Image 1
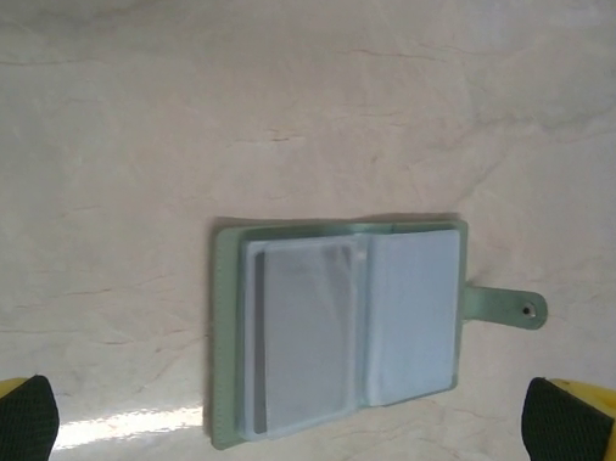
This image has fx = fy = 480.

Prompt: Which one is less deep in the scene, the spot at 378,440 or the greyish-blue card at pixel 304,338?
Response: The greyish-blue card at pixel 304,338.

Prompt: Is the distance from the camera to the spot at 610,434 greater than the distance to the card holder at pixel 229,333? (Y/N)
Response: N.

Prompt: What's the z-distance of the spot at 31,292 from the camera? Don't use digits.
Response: One hundred seventy-eight millimetres.

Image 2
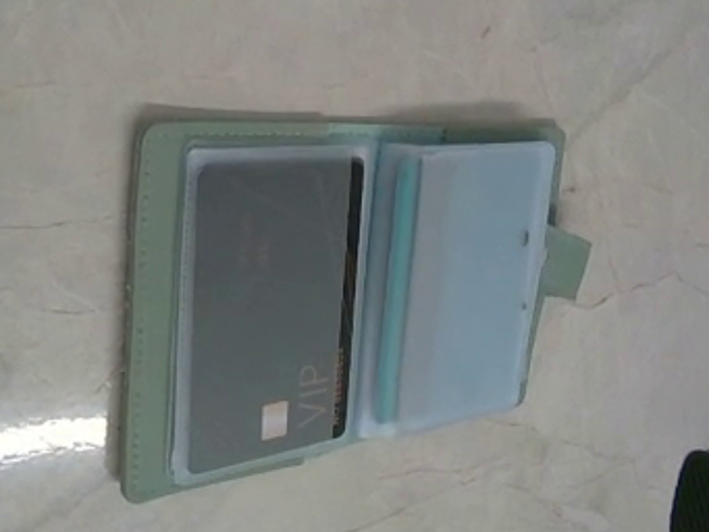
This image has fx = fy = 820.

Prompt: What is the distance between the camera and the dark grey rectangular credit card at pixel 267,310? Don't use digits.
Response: Two hundred twenty-nine millimetres.

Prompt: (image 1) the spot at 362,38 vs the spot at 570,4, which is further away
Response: The spot at 570,4.

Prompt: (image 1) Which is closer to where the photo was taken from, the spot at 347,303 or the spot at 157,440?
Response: The spot at 157,440.

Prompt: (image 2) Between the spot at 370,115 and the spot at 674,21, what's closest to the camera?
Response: The spot at 370,115.

